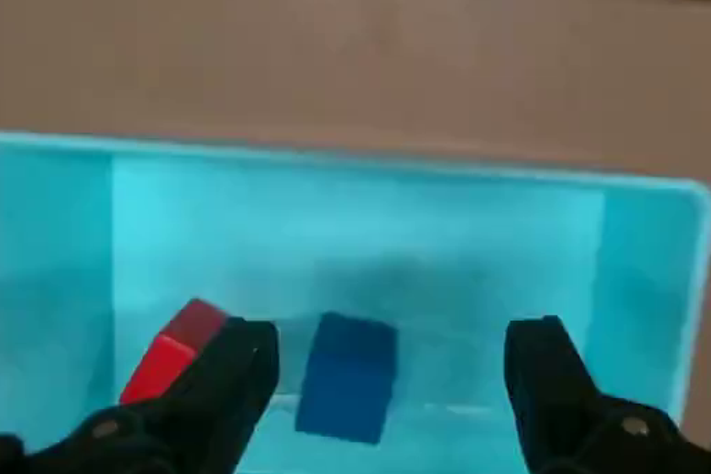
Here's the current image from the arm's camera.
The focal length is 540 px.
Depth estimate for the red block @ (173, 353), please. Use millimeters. 277
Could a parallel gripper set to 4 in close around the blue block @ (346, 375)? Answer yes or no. yes
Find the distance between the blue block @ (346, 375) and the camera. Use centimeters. 28
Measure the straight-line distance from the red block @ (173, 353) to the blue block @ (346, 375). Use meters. 0.09
